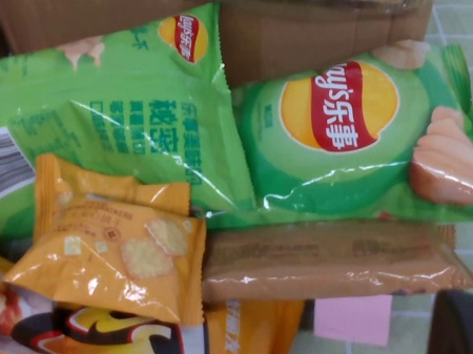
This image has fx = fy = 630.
Q1. I need the width of the orange pack at [128, 258]. (Unit: m) Number only.
A1. 0.05

Q2. How long is the orange pack at [128, 258], as best you can tell in m? Number only.
A2. 0.08

Q3. distance from the orange pack at [128, 258] to the pink card at [350, 319] in m? Number only.
A3. 0.11

Q4. Camera distance of the orange pack at [128, 258] in m? Number only.
A4. 0.28

